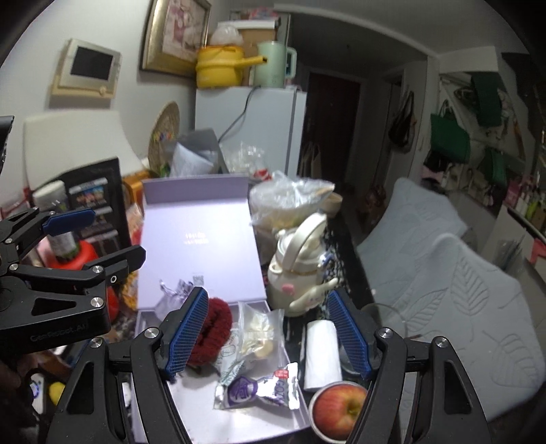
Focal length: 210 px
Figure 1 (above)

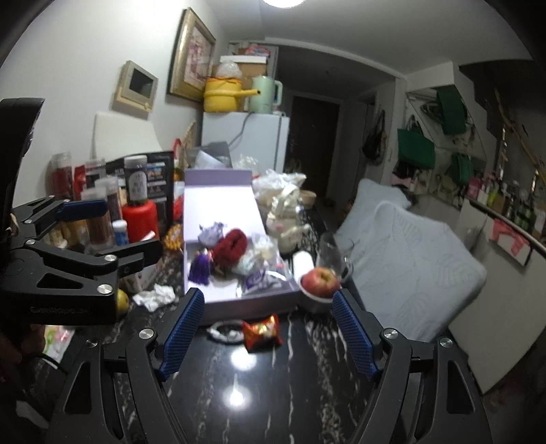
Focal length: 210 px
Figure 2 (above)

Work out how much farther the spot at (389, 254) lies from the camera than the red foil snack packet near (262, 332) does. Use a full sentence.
The difference in camera distance, the spot at (389, 254) minus the red foil snack packet near (262, 332), is 23.7 cm.
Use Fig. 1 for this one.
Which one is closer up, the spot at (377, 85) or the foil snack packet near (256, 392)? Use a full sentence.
Looking at the spot at (377, 85) and the foil snack packet near (256, 392), what sits nearer the lens is the foil snack packet near (256, 392).
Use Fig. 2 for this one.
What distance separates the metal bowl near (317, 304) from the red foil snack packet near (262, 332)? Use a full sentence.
In the real scene, the metal bowl near (317, 304) and the red foil snack packet near (262, 332) are separated by 12.4 cm, point to point.
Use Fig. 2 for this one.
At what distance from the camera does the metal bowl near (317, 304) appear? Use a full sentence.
The metal bowl near (317, 304) has a depth from the camera of 38.6 cm.
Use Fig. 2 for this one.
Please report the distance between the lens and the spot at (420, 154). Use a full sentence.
Relative to the camera, the spot at (420, 154) sits at a depth of 148.2 cm.
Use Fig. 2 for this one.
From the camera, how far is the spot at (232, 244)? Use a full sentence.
Relative to the camera, the spot at (232, 244) sits at a depth of 48.8 cm.
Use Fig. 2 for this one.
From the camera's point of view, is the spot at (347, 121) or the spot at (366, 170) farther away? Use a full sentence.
Between the spot at (366, 170) and the spot at (347, 121), the one lying at greater depth is the spot at (347, 121).
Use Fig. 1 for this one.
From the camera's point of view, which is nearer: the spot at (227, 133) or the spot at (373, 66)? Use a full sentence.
For the spot at (227, 133) versus the spot at (373, 66), closer to the camera is the spot at (227, 133).
